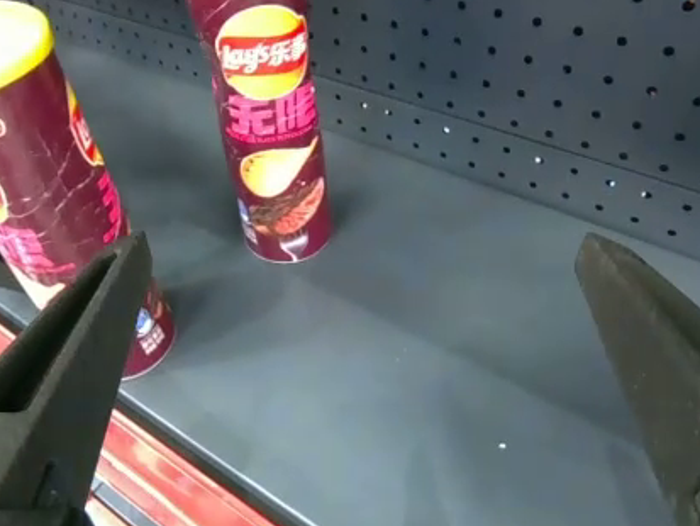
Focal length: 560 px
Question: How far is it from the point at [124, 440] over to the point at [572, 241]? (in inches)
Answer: 12.9

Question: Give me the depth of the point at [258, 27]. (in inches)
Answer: 10.9

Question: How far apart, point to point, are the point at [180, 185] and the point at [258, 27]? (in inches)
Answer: 8.6

